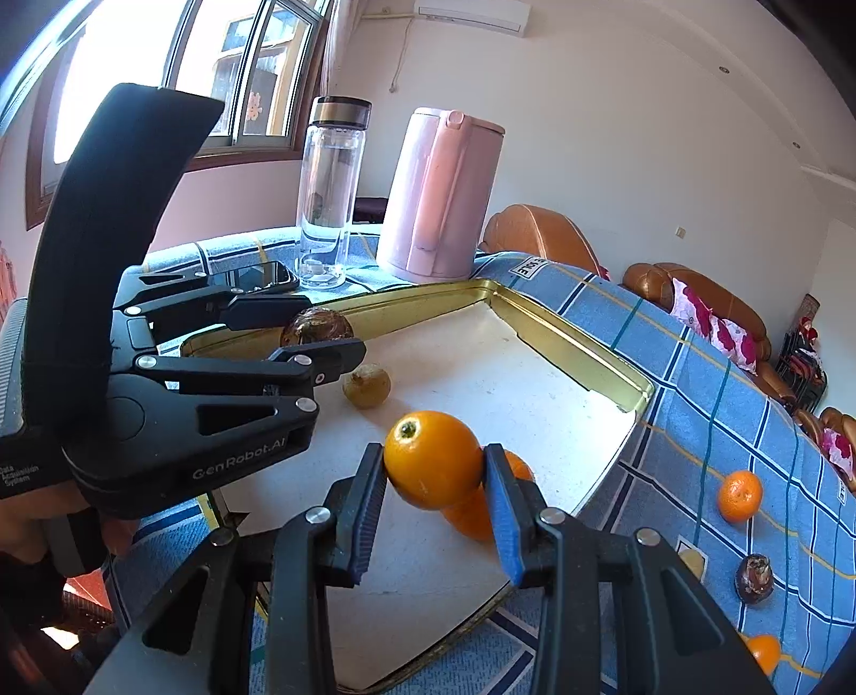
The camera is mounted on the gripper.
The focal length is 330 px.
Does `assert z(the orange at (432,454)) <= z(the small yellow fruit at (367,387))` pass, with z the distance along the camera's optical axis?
yes
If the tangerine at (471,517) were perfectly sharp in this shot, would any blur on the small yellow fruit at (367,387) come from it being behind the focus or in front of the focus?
behind the focus
